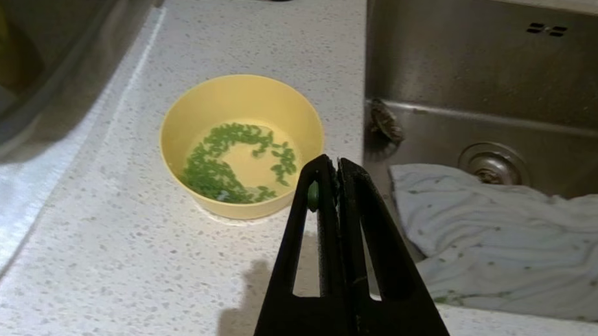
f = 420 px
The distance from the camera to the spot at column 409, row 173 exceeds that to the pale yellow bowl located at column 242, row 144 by 23.1 cm.
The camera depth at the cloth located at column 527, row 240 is 51.6 cm.
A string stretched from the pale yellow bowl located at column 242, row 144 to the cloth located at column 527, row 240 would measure 39.5 cm.
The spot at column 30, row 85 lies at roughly 23.8 cm from the camera.
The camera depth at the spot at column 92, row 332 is 25.6 cm.
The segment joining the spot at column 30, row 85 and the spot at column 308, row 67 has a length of 22.5 cm.
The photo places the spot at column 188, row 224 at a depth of 29.9 cm.
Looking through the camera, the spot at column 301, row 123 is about 31.8 cm away.
